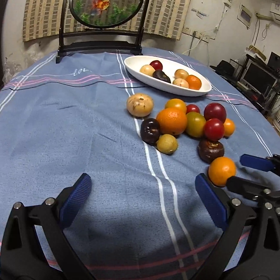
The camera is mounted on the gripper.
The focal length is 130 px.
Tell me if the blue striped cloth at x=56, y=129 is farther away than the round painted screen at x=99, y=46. nope
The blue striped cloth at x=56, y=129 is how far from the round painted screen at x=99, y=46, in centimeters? around 47.0 centimeters
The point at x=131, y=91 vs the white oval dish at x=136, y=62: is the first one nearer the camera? yep
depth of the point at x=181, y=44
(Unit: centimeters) around 100.7 centimeters
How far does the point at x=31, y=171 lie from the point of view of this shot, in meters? around 0.112 meters
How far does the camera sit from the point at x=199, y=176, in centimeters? around 10.6 centimeters
